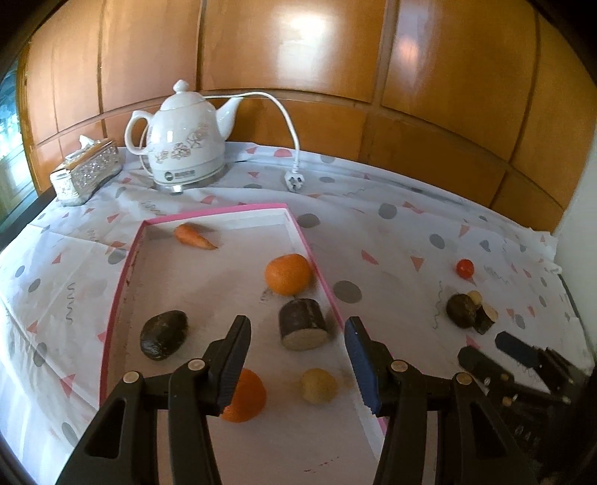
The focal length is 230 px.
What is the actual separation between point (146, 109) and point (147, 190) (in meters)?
0.30

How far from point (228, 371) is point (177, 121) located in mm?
371

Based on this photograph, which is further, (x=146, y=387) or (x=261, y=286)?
(x=261, y=286)

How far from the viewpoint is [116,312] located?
0.15m

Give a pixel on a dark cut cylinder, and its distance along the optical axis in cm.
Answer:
(303, 324), 15.5 cm

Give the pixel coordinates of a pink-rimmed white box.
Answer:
[298, 225]

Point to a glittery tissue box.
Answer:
(87, 172)

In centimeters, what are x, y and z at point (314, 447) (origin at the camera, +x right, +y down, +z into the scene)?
(1.2, 13.1, 12.0)

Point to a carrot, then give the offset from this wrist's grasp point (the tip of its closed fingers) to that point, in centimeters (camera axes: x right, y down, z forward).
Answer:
[194, 235], offset (-11.7, -6.2, 11.4)

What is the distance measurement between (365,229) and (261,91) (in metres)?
0.36

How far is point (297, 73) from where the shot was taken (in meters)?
0.34

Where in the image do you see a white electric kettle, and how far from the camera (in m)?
(186, 140), 0.298 m

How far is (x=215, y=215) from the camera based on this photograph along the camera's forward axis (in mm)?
263

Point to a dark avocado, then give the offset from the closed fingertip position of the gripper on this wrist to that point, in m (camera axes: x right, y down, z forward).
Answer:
(163, 334), offset (-0.095, 0.019, 0.007)

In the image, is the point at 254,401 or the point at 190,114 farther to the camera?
the point at 190,114

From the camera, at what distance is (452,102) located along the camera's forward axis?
30.9cm

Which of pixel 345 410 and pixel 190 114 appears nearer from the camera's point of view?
pixel 345 410

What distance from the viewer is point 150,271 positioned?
0.21m

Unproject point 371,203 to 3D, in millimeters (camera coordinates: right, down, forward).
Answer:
(119, -89, 342)

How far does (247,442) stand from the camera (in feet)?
0.39

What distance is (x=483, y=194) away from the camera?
0.42 metres

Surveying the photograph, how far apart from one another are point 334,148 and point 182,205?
32.7cm

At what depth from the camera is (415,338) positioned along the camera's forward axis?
7.67 inches
